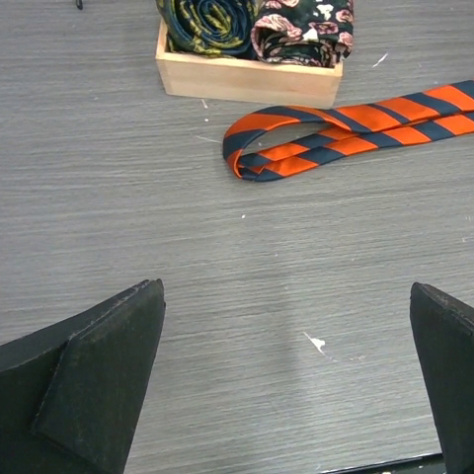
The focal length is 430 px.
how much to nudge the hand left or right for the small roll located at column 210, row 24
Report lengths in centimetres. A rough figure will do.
7 to the left
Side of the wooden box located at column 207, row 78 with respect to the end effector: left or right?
left
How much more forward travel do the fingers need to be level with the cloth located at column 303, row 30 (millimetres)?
267
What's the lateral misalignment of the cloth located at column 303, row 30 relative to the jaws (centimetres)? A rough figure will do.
1 to the right
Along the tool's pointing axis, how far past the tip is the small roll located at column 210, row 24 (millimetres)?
281
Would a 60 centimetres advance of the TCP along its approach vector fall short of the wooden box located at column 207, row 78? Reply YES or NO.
NO
